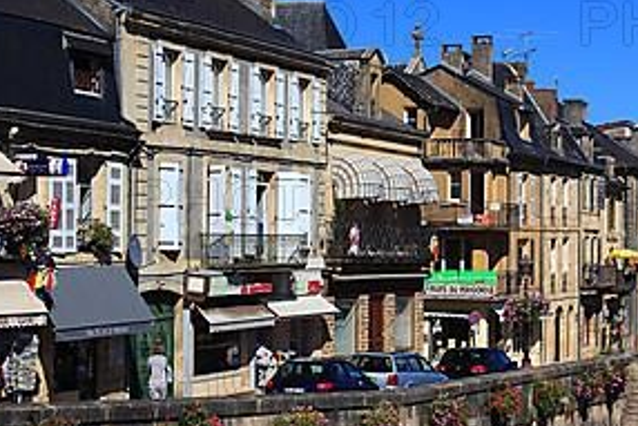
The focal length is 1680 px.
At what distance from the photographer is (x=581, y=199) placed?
69345 mm

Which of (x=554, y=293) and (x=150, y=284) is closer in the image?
(x=150, y=284)

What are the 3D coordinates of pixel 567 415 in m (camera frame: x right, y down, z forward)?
(5.78, 4.71, 38.74)

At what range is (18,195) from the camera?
32.2 m

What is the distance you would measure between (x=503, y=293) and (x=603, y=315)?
1397 centimetres

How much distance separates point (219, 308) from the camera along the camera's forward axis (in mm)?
39848

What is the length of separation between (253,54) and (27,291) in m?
11.1

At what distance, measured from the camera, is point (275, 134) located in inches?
1659

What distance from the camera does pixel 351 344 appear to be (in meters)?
48.7

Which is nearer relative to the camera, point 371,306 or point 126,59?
point 126,59

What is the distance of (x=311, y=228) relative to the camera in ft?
146

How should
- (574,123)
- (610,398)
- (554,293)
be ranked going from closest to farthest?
(610,398) < (554,293) < (574,123)

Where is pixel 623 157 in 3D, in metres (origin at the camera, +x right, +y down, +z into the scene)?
(14.23, -2.61, 78.22)

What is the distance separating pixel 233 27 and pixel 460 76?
2257 centimetres

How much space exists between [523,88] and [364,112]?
22135 millimetres

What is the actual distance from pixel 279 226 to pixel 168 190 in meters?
5.86

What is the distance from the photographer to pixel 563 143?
68.9 metres

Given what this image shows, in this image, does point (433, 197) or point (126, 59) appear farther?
point (433, 197)

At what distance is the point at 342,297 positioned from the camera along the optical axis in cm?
4760

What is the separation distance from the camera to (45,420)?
17.7 meters

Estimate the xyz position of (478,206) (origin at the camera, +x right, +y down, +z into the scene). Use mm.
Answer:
(5740, -241, 60275)

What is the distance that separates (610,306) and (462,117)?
1697cm

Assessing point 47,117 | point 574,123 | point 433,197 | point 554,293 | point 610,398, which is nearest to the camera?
point 47,117
